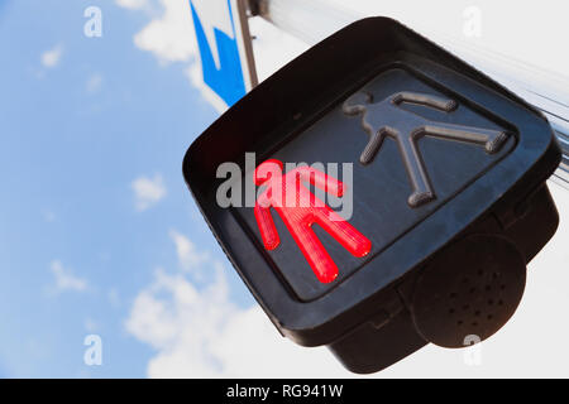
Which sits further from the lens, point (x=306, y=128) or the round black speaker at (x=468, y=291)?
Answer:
point (x=306, y=128)
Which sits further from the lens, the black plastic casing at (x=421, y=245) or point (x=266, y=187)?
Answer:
point (x=266, y=187)
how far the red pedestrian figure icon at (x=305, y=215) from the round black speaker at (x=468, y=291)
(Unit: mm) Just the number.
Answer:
209
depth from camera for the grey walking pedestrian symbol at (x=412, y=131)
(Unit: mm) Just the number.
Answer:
976
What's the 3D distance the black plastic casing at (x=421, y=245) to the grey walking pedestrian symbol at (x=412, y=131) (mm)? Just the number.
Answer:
162
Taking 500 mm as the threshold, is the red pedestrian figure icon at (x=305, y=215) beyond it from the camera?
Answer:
Yes.
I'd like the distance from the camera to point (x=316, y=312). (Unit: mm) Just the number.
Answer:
882
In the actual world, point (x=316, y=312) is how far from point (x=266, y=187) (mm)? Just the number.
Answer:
233
